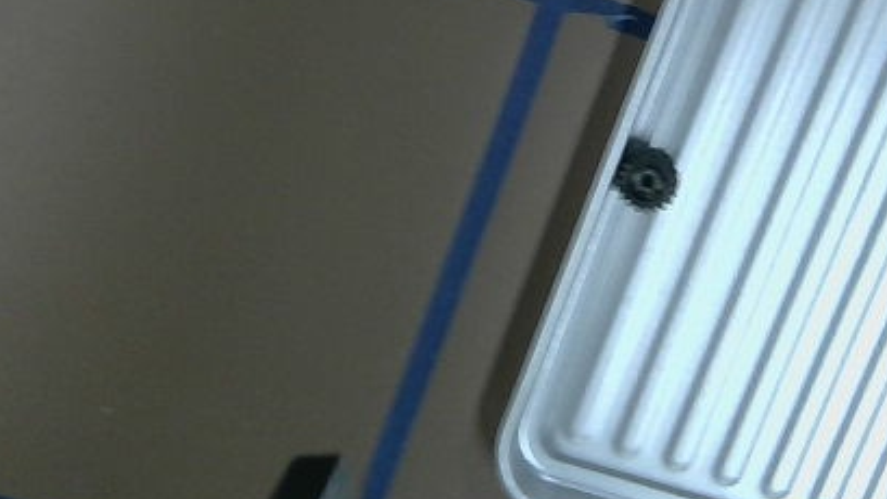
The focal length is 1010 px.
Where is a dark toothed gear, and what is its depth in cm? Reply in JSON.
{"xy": [647, 176], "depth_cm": 34.5}
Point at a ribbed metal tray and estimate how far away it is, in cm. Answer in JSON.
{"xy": [764, 372], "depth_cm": 37.2}
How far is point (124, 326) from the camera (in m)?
0.353
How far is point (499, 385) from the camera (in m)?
0.367
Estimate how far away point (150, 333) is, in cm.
35.4
